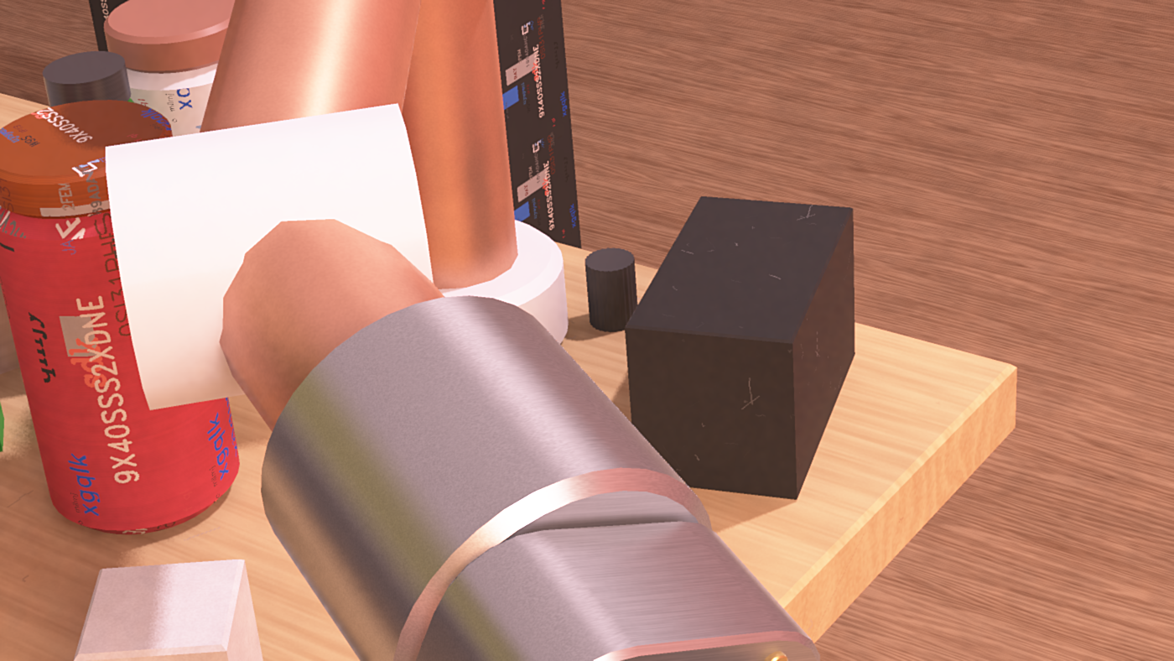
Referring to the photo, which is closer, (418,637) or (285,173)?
(418,637)

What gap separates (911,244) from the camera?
262.8 centimetres

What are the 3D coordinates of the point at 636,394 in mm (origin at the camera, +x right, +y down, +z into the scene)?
(17, 21, 734)

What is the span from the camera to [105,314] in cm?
69.8

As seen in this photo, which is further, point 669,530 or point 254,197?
point 254,197

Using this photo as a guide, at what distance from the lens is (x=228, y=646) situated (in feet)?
2.042

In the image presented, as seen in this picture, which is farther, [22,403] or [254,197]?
[22,403]

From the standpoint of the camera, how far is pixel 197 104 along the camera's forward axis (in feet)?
2.770

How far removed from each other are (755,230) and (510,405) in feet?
1.216

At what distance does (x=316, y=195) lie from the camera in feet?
1.575

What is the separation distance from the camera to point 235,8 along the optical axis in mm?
555

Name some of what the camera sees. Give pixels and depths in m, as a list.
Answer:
- jar (88,332): 0.701 m

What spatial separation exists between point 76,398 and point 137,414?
20 mm

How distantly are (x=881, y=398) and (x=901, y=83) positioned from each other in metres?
2.299

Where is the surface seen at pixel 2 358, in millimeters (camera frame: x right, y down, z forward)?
(-225, 11, 846)

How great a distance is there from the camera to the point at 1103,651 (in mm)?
1948

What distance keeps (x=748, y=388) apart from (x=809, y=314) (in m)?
0.033

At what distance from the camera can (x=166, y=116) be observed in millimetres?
845
